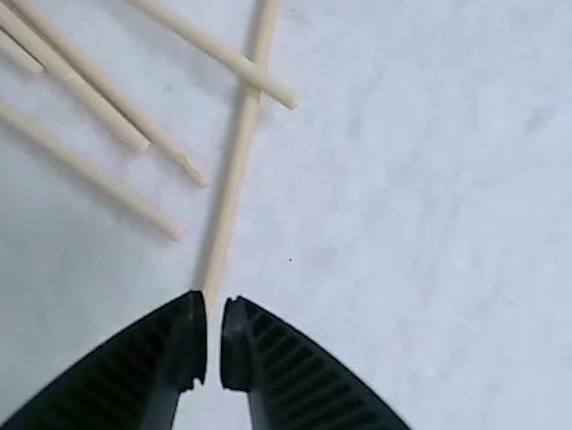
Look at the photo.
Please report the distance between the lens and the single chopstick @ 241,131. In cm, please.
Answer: Approximately 19.2cm.
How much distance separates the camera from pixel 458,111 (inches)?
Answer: Approximately 8.4in.
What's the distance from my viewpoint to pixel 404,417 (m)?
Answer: Approximately 0.188m.
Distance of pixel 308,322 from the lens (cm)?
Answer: Approximately 18.6cm.
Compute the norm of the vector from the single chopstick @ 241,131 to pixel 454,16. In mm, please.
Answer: Approximately 89mm.
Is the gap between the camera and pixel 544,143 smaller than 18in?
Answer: Yes.
